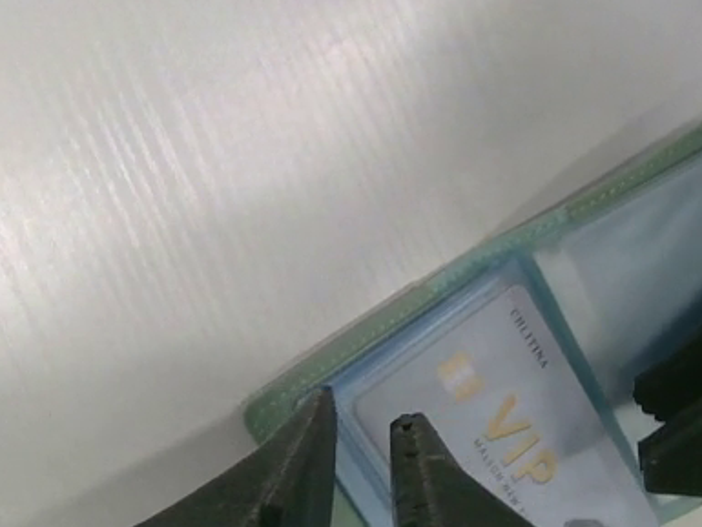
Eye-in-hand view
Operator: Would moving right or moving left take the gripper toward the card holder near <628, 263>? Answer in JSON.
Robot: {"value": "right"}
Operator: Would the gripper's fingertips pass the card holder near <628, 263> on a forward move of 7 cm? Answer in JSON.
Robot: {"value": true}
